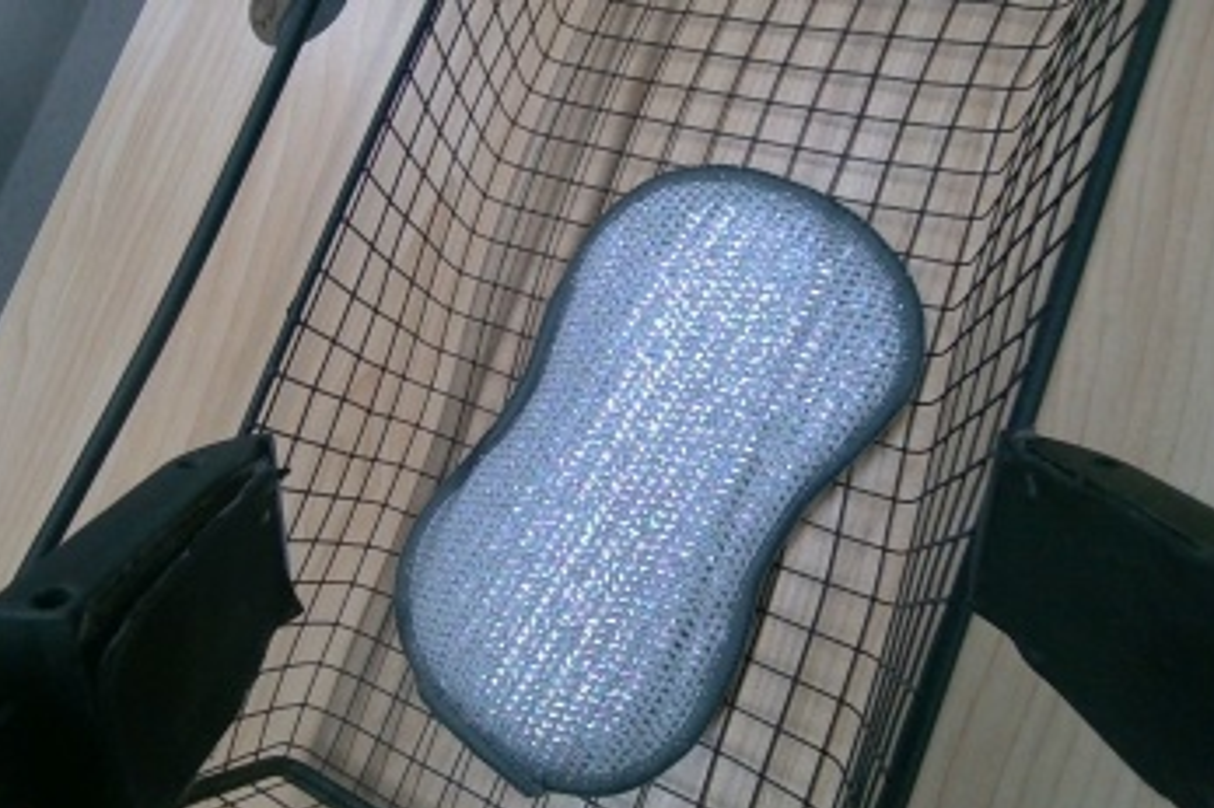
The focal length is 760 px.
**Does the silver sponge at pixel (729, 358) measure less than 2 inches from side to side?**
nope

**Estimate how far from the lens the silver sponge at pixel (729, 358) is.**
8 inches

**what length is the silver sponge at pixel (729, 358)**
7 inches

